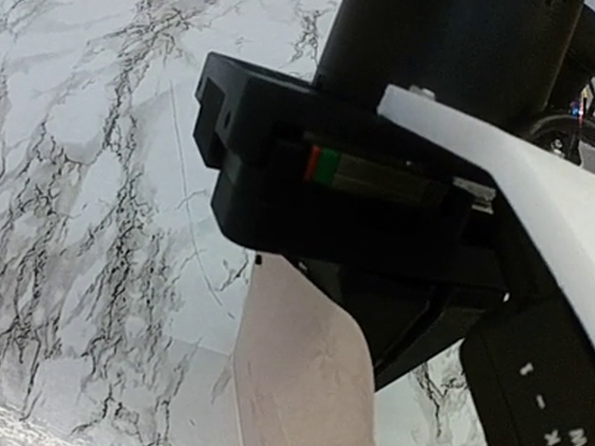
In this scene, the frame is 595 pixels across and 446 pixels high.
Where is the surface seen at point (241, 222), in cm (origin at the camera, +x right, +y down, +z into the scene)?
(-1.0, 0.0, 8.6)

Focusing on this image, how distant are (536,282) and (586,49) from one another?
1.398 feet

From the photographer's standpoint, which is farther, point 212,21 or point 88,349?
point 212,21

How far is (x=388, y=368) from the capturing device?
120 mm

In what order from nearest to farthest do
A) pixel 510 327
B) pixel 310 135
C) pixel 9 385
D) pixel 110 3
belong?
pixel 510 327 → pixel 310 135 → pixel 9 385 → pixel 110 3

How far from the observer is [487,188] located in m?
0.098

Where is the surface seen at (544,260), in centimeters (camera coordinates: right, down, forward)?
(3.3, 0.5, 6.1)

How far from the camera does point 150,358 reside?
24.2cm

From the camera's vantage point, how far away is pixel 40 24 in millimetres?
369

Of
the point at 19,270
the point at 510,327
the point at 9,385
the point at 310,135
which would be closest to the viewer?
the point at 510,327

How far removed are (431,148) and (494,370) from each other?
0.044 meters

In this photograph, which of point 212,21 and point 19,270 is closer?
point 19,270

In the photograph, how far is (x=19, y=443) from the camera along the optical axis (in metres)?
0.199

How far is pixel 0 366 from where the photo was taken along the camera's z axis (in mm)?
217

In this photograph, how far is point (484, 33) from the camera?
92mm

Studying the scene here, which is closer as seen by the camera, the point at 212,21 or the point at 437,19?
the point at 437,19

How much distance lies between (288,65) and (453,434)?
0.311 metres

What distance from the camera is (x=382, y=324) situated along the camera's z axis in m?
0.106

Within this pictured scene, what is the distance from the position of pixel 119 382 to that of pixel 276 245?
0.183 metres

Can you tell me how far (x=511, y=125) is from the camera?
0.100 metres

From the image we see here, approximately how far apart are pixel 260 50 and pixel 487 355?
1.274 ft

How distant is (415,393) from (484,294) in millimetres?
175

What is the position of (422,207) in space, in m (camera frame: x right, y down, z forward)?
(0.024, -0.003, 0.093)
